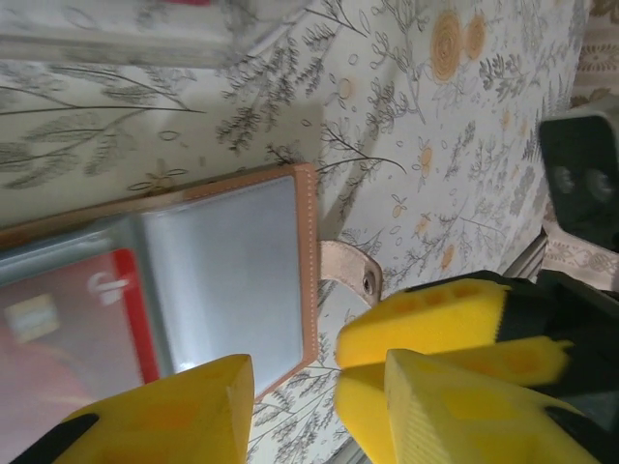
closer to camera (the surface at (594, 265) vs the surface at (248, 243)): the surface at (248, 243)
depth at the surface at (433, 322): 0.135 meters
camera depth of the surface at (138, 200): 0.113 meters
foreground pick, the surface at (410, 170) vs the surface at (548, 273): the surface at (548, 273)
the surface at (489, 198) distance from lens: 0.354 meters
